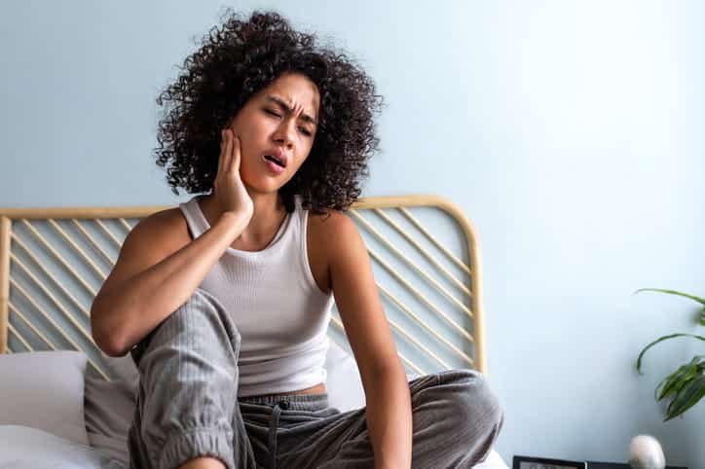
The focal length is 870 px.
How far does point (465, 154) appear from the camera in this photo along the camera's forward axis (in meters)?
2.29

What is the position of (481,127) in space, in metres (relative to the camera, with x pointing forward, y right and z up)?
(2.29, 0.34, 0.28)

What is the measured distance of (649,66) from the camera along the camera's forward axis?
2301 mm

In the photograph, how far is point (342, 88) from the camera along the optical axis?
1593mm

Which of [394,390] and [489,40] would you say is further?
[489,40]

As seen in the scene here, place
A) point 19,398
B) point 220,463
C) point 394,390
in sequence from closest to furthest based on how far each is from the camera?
point 220,463, point 394,390, point 19,398

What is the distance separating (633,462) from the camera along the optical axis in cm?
205

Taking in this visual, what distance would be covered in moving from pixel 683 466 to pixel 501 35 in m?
1.23

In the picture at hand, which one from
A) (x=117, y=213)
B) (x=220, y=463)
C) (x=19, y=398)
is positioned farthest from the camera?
(x=117, y=213)

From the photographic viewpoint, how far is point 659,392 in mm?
2268

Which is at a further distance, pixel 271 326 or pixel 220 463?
pixel 271 326

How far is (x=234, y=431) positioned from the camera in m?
1.27

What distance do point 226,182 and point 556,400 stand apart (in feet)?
3.98

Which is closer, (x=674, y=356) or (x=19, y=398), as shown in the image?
(x=19, y=398)

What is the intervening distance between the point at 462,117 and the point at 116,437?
1.17 m

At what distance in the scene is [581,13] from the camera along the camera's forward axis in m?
2.30

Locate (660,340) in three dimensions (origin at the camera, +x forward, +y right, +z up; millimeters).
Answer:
(2197, 779, -267)

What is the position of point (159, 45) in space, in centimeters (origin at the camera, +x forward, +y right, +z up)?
(229, -51, 50)

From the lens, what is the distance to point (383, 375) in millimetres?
1356

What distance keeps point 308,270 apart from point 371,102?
16.0 inches

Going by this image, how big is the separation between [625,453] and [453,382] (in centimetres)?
123

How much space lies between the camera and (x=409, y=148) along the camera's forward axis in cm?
229

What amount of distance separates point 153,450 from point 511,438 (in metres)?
1.38
